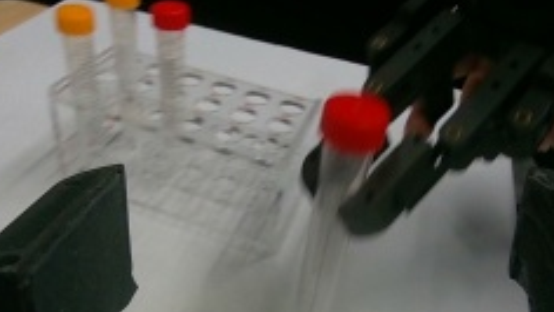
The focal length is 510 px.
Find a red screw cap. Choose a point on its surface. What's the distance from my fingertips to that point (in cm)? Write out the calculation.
Where the fingertips would meet: at (318, 212), depth ≈ 11.4 cm
Red screw cap: at (355, 120), depth ≈ 15.7 cm
Ahead = object depth - fingertip depth = 15.7 - 11.4 = 4.3 cm
Right of the fingertips ≈ 1.5 cm
Down from the fingertips ≈ -2.5 cm
Straight-line distance = √(ahead² + right² + down²) = √(4.3² + 1.5² + (-2.5)²) = 5.2 cm
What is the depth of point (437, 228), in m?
0.36
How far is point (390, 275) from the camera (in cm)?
32.2
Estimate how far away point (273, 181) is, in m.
0.29
